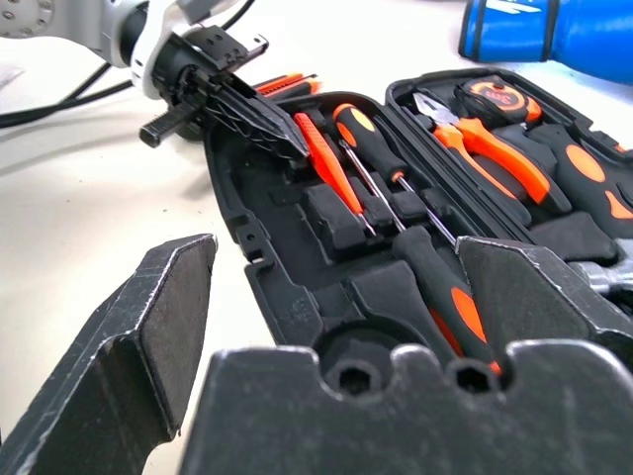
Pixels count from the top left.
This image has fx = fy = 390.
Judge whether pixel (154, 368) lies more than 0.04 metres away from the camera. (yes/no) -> Yes
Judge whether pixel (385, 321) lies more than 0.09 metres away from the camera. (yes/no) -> Yes
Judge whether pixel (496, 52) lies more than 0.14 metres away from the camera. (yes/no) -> Yes
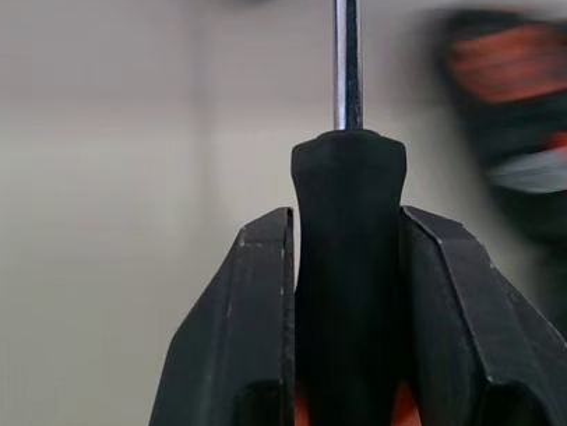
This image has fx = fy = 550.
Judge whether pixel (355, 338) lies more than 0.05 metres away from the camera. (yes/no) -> Yes
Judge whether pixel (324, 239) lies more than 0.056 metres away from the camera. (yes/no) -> Yes
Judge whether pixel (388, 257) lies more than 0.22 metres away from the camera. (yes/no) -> No
